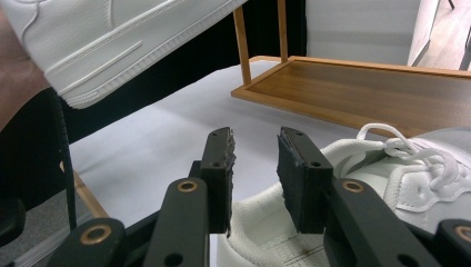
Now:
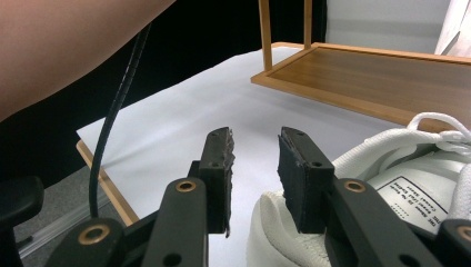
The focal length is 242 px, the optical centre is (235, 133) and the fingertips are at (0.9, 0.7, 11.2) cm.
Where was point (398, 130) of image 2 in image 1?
[344, 140]
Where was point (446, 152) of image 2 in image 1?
[393, 157]
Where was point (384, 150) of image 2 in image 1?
[339, 158]
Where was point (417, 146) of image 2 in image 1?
[365, 153]
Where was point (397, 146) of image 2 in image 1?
[347, 154]
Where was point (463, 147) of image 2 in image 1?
[404, 152]
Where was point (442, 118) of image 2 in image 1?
[385, 128]
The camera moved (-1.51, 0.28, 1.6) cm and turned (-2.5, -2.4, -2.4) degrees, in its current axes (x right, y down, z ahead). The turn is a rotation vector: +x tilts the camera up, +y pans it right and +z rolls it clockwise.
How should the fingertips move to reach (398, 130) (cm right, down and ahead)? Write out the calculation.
Match in image 1: (344, 140)
Lens distortion: small
Without the rotation = (344, 140) rotated by (2.5, 2.4, 2.4) degrees = (356, 134)
Shift in x = 356 - 398 = -42 px
Pixels from centre = 356 - 235 = 121 px
Depth = (focal length · move right - pixels from centre · move ahead) / shift = (242 · (-1.51) - 121 · 1.6) / (-42) = (-365.42 - 193.6) / (-42) = -559.02 / (-42) = 13.3 cm
Right of the camera = (x - centre x) · depth / focal length = (398 - 235) · 13.3 / 242 = 9.0 cm
Down from the camera = (y - centre y) · depth / focal length = (130 - 133) · 13.3 / 242 = -0.2 cm
Offset = (right, down, depth) - fingertips = (9.0, -0.2, 13.3) - (0.9, 0.7, 11.2) = (8.1, -0.9, 2.1) cm
Between the fingers? no
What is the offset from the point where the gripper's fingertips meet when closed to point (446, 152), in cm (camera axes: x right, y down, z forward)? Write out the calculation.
Match in image 1: (393, 157)
Lens distortion: small
Without the rotation = (393, 157) rotated by (2.5, 2.4, 2.4) degrees = (406, 154)
Shift in x = 406 - 446 = -40 px
Pixels from centre = 406 - 235 = 171 px
Depth = (focal length · move right - pixels from centre · move ahead) / shift = (242 · (-1.51) - 171 · 1.6) / (-40) = (-365.42 - 273.6) / (-40) = -639.02 / (-40) = 16.0 cm
Right of the camera ≈ 14.1 cm
Down from the camera ≈ 1.3 cm
Offset = (right, down, depth) - fingertips = (14.1, 1.3, 16.0) - (0.9, 0.7, 11.2) = (13.2, 0.6, 4.8) cm
Between the fingers? no
